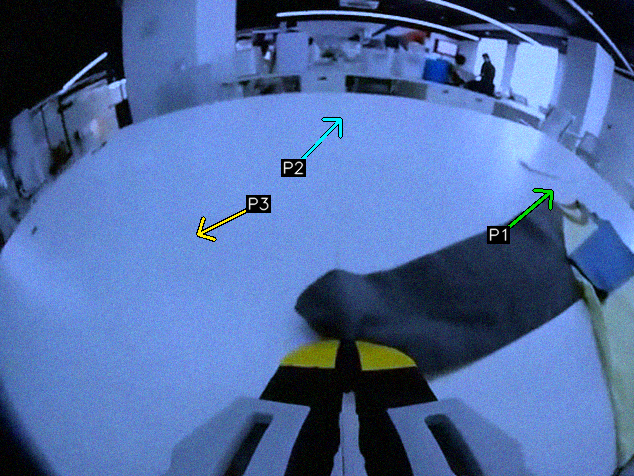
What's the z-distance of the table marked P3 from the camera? Approx. 24.2 centimeters
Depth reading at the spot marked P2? Approx. 53.8 centimeters
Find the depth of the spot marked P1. Approx. 31.3 centimeters
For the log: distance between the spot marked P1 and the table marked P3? Approx. 61.3 centimeters
